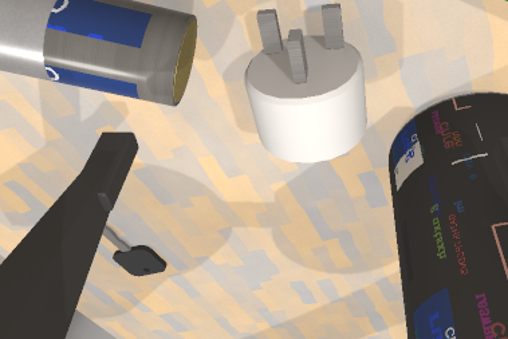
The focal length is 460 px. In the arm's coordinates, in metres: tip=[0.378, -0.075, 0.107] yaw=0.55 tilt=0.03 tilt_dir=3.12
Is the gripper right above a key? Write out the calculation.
Key: at (134, 256)
Spot straight below the gripper: (317, 123)
Gap right in the picture ≈ -0.106 m
Gap up in the picture ≈ -0.141 m
Picture right, in the arm's axes = (cos(yaw), sin(yaw)) = (cos(0.55), sin(0.55)) = (0.853, 0.523)
Picture up, in the arm's axes = (-sin(yaw), cos(yaw)) = (-0.523, 0.853)
Move = gap right × picture right + gap up × picture up = -0.106 × (0.853, 0.523) + (-0.141) × (-0.523, 0.853) = (-0.017, -0.176) m
New position = tip + move = (0.378, -0.075) + (-0.017, -0.176) = (0.361, -0.251) m
Length of the move = √((-0.017)² + (-0.176)²) = 0.177 m
Lined up (within 0.02 m)? 0.177 ≥ 0.02, so no
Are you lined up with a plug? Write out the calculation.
Plug: at (311, 98)
Spot straight below the gripper: (317, 123)
Gap right in the picture ≈ -0.002 m
Gap up in the picture ≈ 0.010 m
Picture right, in the arm's axes = (cos(yaw), sin(yaw)) = (cos(0.55), sin(0.55)) = (0.853, 0.523)
Picture up, in the arm's axes = (-sin(yaw), cos(yaw)) = (-0.523, 0.853)
Move = gap right × picture right + gap up × picture up = -0.002 × (0.853, 0.523) + 0.010 × (-0.523, 0.853) = (-0.007, 0.007) m
New position = tip + move = (0.378, -0.075) + (-0.007, 0.007) = (0.371, -0.068) m
Length of the move = √((-0.007)² + 0.007²) = 0.010 m
Lined up (within 0.02 m)? 0.010 < 0.02, so yes
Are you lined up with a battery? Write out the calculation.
Battery: at (86, 38)
Spot straight below the gripper: (317, 123)
Gap right in the picture ≈ -0.072 m
Gap up in the picture ≈ 0.023 m
Picture right, in the arm's axes = (cos(yaw), sin(yaw)) = (cos(0.55), sin(0.55)) = (0.853, 0.523)
Picture up, in the arm's axes = (-sin(yaw), cos(yaw)) = (-0.523, 0.853)
Move = gap right × picture right + gap up × picture up = -0.072 × (0.853, 0.523) + 0.023 × (-0.523, 0.853) = (-0.073, -0.018) m
New position = tip + move = (0.378, -0.075) + (-0.073, -0.018) = (0.305, -0.093) m
Length of the move = √((-0.073)² + (-0.018)²) = 0.075 m
Lined up (within 0.02 m)? 0.075 ≥ 0.02, so no
